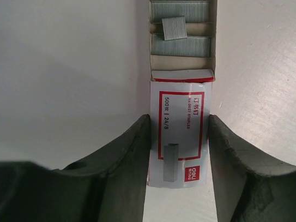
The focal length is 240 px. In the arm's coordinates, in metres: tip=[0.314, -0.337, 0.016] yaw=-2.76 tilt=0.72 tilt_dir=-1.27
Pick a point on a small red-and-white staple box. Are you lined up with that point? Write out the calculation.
Small red-and-white staple box: at (178, 130)
Spot straight below the gripper: (179, 120)
Error right in the image ≈ -0.001 m
Error up in the image ≈ -0.003 m
Image right, in the arm's axes = (cos(yaw), sin(yaw)) = (cos(-2.76), sin(-2.76)) = (-0.928, -0.372)
Image up, in the arm's axes = (-sin(yaw), cos(yaw)) = (0.372, -0.928)
Move = error right × image right + error up × image up = -0.001 × (-0.928, -0.372) + (-0.003) × (0.372, -0.928) = (0.000, 0.003) m
New position = tip + move = (0.314, -0.337) + (0.000, 0.003) = (0.314, -0.334) m
Distance to move = √(0.000² + 0.003²) = 0.003 m
Lined up (within 0.02 m)? 0.003 < 0.02, so yes
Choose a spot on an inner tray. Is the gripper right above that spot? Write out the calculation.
Inner tray: at (156, 64)
Spot straight below the gripper: (179, 120)
Error right in the image ≈ -0.014 m
Error up in the image ≈ 0.035 m
Image right, in the arm's axes = (cos(yaw), sin(yaw)) = (cos(-2.76), sin(-2.76)) = (-0.928, -0.372)
Image up, in the arm's axes = (-sin(yaw), cos(yaw)) = (0.372, -0.928)
Move = error right × image right + error up × image up = -0.014 × (-0.928, -0.372) + 0.035 × (0.372, -0.928) = (0.026, -0.027) m
New position = tip + move = (0.314, -0.337) + (0.026, -0.027) = (0.340, -0.364) m
Distance to move = √(0.026² + (-0.027)²) = 0.037 m
Lined up (within 0.02 m)? 0.037 ≥ 0.02, so no
